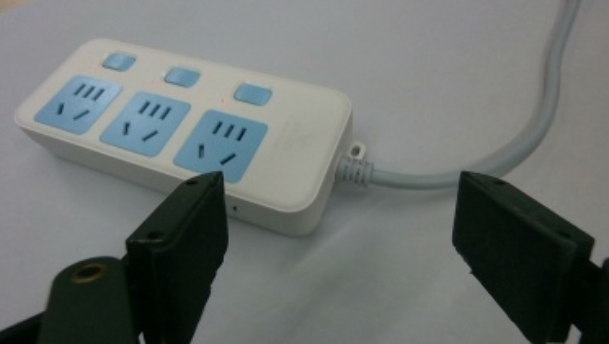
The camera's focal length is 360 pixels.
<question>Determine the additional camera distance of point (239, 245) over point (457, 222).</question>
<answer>My estimate is 3.0 inches.</answer>
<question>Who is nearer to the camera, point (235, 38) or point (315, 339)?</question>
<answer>Point (315, 339), it seems.</answer>
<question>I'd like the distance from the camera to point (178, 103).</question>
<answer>7.1 inches or so.</answer>
